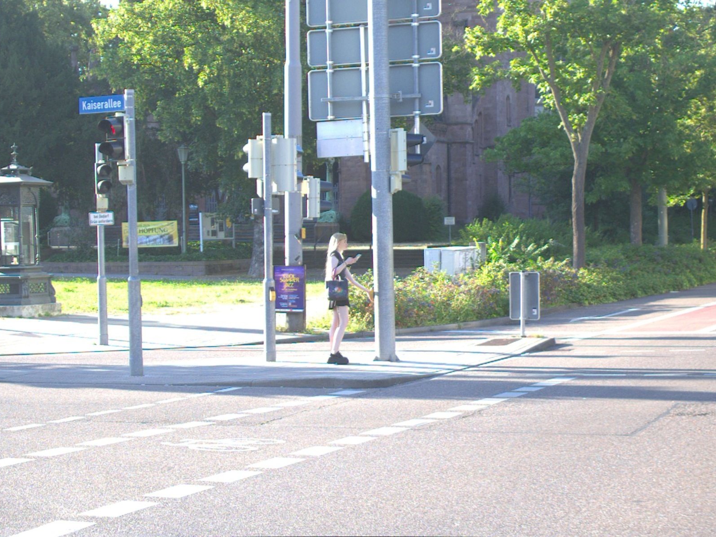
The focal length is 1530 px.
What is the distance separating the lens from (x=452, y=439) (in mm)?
12277

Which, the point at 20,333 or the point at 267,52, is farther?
the point at 267,52

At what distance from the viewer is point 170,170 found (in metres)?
62.2

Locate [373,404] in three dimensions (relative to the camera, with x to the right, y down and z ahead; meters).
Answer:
(0.16, 1.36, 15.45)

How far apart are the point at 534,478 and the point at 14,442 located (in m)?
4.44

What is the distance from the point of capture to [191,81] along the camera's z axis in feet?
179

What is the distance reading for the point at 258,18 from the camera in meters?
50.8

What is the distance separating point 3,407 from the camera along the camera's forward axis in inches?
614

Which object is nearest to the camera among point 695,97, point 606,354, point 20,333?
point 606,354

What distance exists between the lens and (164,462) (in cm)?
1107

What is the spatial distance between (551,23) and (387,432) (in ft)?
96.7

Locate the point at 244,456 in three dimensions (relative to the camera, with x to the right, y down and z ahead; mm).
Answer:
(-842, 1381, 11345)

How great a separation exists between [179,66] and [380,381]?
1460 inches

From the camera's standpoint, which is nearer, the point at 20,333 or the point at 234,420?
the point at 234,420

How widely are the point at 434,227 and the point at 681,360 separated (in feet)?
174

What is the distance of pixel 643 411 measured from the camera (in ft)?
46.9

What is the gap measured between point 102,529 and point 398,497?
77.3 inches

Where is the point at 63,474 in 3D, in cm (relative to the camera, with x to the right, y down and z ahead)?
(-199, 138, 1036)

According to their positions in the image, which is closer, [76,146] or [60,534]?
[60,534]

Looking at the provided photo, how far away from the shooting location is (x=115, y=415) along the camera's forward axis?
568 inches

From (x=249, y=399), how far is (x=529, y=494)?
694 cm

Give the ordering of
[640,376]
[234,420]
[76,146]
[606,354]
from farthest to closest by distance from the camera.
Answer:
[76,146], [606,354], [640,376], [234,420]

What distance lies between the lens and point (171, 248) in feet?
203
